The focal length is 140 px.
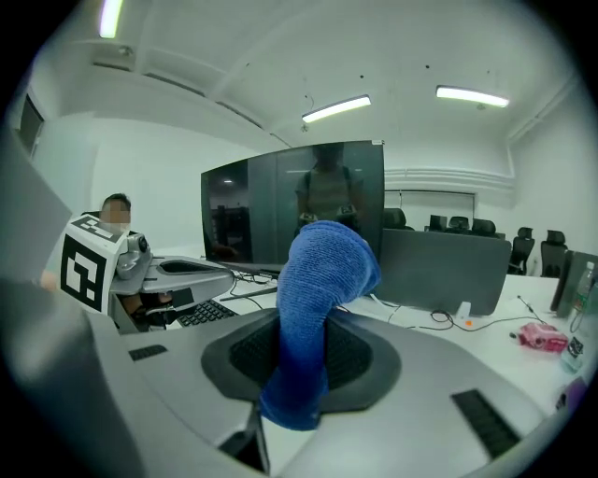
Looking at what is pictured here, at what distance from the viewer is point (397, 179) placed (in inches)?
95.59

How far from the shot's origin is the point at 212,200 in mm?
450

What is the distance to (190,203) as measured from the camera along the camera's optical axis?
1.75 meters

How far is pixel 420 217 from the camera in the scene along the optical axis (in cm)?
241.9

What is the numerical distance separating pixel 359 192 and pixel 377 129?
3437 mm

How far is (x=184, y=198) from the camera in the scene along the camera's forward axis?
1674 millimetres

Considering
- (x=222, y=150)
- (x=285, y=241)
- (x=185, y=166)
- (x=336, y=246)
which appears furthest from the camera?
(x=222, y=150)

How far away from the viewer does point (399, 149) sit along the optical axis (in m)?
2.26

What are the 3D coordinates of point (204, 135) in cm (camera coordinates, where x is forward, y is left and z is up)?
(177.3, 164.5, 174.5)

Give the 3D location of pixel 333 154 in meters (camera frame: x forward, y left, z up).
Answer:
(0.301, -0.074, 0.201)

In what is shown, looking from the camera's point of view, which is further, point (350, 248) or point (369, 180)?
point (369, 180)

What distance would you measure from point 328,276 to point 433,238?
421 millimetres

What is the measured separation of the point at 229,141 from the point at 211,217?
2.66 m

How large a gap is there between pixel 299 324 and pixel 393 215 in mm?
1110

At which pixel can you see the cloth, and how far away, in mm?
[317,294], 78 mm

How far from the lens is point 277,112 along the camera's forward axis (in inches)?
96.14

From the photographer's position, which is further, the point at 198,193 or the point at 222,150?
the point at 222,150

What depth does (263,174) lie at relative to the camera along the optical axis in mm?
370
